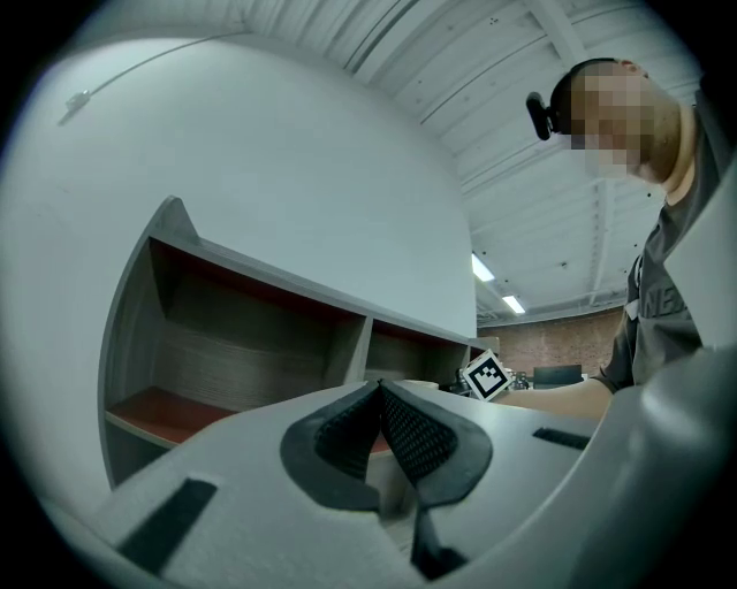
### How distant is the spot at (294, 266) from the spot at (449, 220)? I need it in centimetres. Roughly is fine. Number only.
78

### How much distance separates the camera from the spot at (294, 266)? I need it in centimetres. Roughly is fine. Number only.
34

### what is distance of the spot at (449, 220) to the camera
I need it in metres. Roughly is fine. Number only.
0.80

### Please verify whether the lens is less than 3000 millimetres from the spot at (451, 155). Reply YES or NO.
YES

